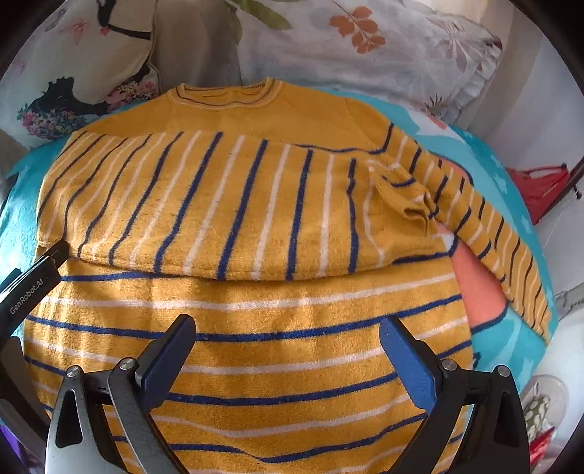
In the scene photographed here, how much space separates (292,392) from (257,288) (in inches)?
2.73

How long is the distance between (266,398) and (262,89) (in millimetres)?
325

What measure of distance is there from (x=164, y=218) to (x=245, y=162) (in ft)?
0.252

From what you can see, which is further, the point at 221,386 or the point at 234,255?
the point at 234,255

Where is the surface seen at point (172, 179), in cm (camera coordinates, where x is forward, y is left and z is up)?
(15.4, 9.2, 5.6)

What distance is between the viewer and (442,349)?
5.06 inches

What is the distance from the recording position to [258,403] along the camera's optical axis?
4.26 inches

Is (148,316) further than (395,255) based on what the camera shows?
No

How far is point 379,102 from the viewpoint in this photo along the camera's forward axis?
0.284 meters

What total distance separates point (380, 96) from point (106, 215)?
406 mm

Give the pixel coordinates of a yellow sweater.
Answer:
[256, 219]

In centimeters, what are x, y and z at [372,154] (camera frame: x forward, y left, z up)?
(20.7, -8.8, 10.0)

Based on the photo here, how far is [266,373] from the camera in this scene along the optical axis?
0.118 meters

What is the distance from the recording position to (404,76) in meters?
0.239

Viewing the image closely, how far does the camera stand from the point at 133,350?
106 millimetres

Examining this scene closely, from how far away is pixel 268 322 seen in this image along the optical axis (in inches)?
5.20

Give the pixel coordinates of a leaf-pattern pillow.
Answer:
(383, 47)

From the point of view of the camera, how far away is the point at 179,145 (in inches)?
6.46

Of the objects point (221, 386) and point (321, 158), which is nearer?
point (221, 386)
